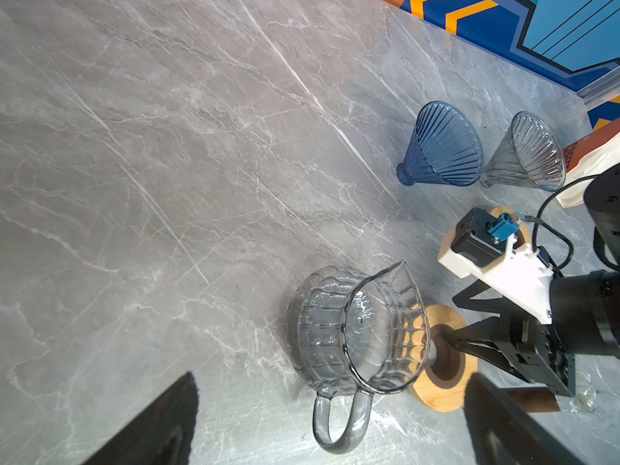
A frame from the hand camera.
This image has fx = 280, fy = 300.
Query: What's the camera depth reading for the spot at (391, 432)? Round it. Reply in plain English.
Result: I'd say 28 centimeters.
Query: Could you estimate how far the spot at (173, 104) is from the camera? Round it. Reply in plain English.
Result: Roughly 28 centimeters.
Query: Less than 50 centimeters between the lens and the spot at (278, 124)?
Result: yep
